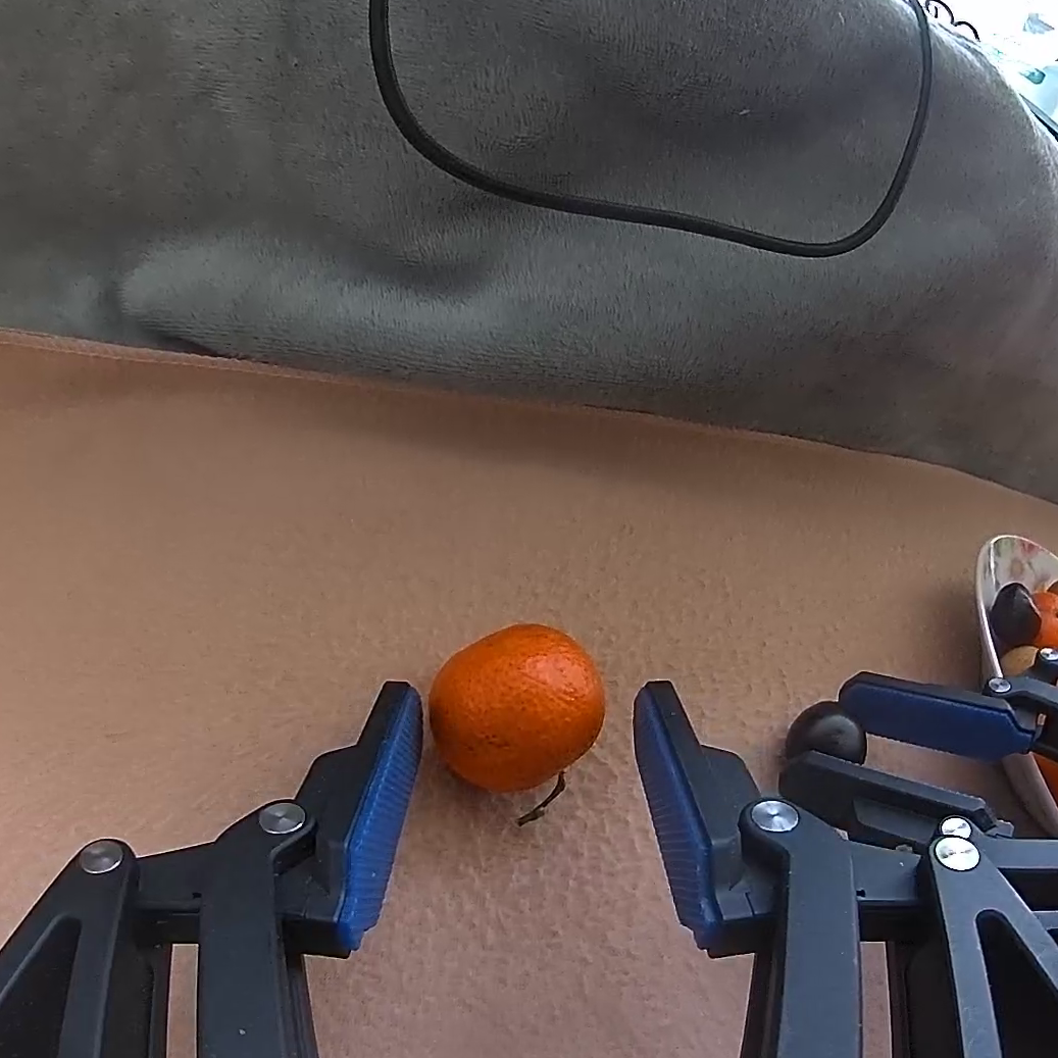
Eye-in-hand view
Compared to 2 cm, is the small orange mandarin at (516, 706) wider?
Yes
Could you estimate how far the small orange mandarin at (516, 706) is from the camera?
Around 11.4 cm
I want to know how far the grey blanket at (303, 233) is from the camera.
Around 15.8 cm
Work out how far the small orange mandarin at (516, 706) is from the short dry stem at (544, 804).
Around 2.9 cm
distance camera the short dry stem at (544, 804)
Around 12.6 cm
